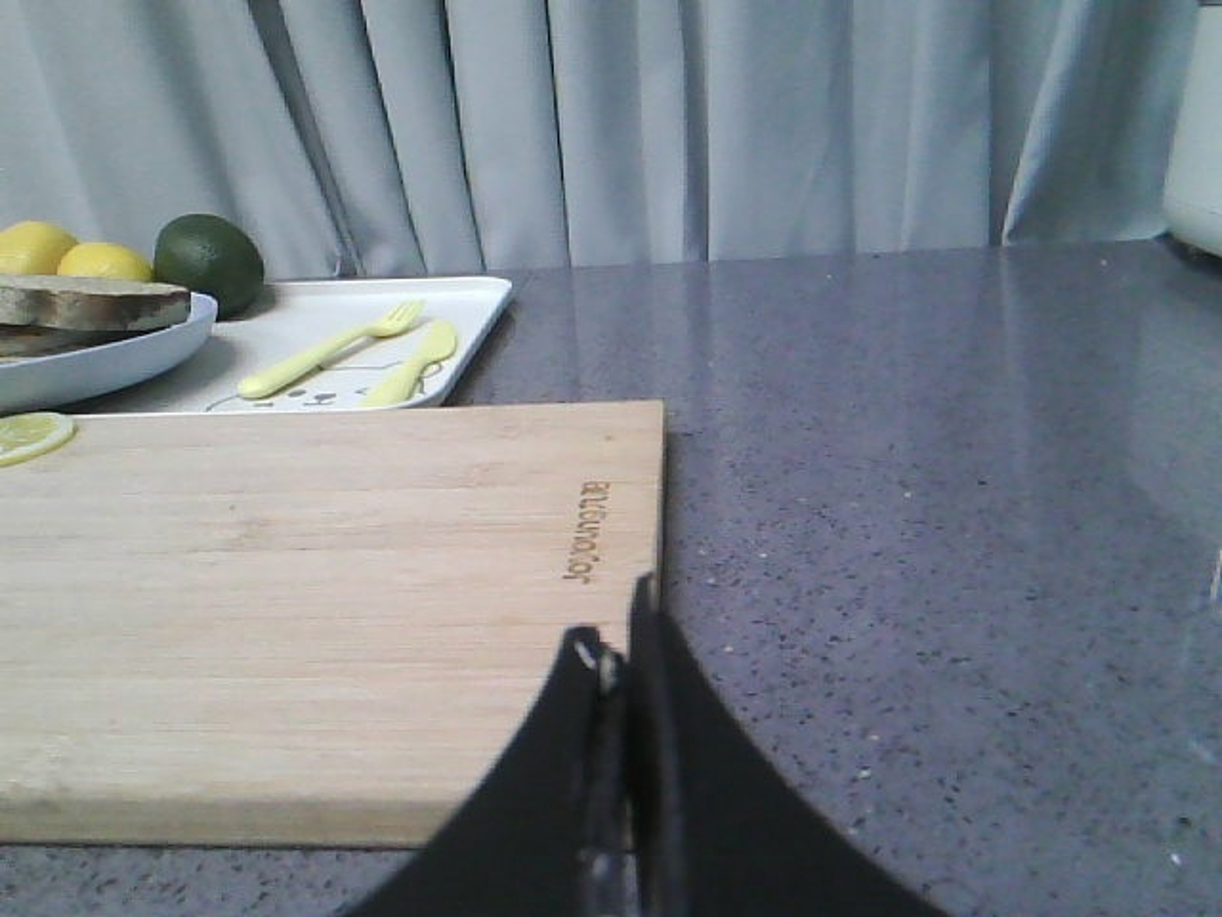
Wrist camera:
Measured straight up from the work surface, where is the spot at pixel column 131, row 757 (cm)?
Its height is 1.6 centimetres.

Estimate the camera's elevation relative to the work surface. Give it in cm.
It's 16.7 centimetres up.

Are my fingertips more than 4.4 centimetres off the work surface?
yes

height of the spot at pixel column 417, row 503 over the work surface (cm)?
It's 1.7 centimetres up.

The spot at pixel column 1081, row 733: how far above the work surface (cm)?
Its height is 0.0 centimetres.

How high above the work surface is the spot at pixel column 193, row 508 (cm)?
Its height is 1.7 centimetres.

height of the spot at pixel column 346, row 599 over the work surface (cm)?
It's 1.7 centimetres up.

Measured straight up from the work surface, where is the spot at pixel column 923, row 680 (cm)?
It's 0.0 centimetres up.

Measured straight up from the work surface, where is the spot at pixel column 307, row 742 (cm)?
Its height is 1.6 centimetres.

